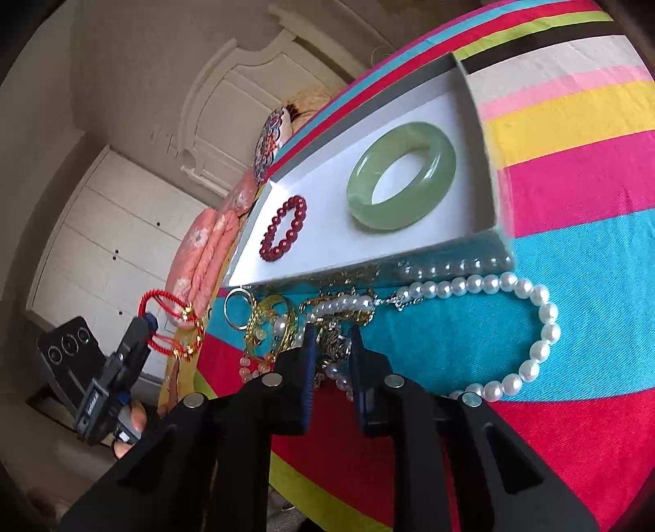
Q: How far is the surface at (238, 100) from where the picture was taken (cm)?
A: 103.8 centimetres, roughly.
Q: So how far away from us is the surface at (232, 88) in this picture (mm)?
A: It's 961 millimetres away.
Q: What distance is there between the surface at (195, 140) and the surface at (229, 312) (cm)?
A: It's about 156.8 centimetres.
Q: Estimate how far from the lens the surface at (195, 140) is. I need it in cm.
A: 134.2 centimetres.
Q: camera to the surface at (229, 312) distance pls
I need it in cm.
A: I'd estimate 32.0 centimetres.
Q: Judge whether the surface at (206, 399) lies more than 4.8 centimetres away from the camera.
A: yes
